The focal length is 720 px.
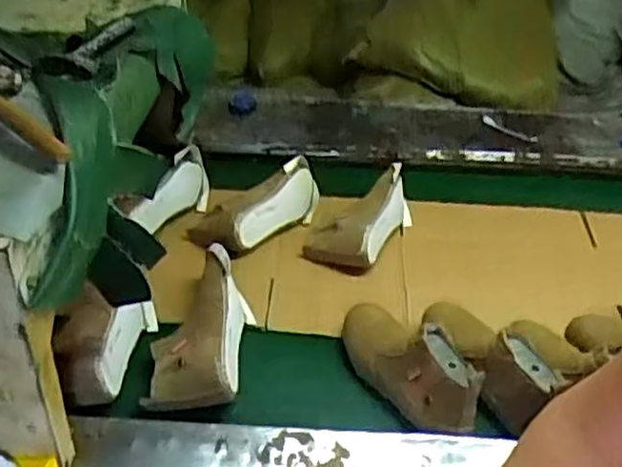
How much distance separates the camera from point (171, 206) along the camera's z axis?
1309mm

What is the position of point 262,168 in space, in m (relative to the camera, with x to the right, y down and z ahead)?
(-0.108, -0.145, 1.601)

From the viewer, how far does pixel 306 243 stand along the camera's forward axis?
1.298 metres

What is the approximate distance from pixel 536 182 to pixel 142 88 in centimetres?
82.0

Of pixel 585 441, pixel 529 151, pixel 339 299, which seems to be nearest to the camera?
pixel 585 441

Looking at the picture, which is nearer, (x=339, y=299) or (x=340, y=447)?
(x=340, y=447)

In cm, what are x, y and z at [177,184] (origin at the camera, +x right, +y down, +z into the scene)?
(-25.0, -9.2, 135.2)

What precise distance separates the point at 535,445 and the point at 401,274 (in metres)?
0.933

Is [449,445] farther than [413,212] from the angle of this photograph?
No

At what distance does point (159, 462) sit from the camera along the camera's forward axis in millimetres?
887

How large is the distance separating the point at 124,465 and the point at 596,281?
907 millimetres

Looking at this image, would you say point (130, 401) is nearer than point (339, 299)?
Yes

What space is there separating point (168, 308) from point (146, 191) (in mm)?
350

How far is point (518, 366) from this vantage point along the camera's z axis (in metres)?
0.971

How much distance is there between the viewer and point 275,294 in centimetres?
121.7

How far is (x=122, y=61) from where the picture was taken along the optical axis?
1.057 metres

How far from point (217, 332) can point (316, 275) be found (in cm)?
29.1

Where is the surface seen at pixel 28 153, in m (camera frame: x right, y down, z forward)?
(-0.309, -0.087, 0.784)

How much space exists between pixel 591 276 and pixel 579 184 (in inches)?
9.11

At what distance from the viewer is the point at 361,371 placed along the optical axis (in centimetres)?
110.8

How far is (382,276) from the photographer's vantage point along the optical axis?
1282 mm

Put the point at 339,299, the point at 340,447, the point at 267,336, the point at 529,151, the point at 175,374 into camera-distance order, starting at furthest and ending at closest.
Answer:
the point at 529,151, the point at 339,299, the point at 267,336, the point at 175,374, the point at 340,447

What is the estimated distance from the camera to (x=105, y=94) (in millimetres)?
950
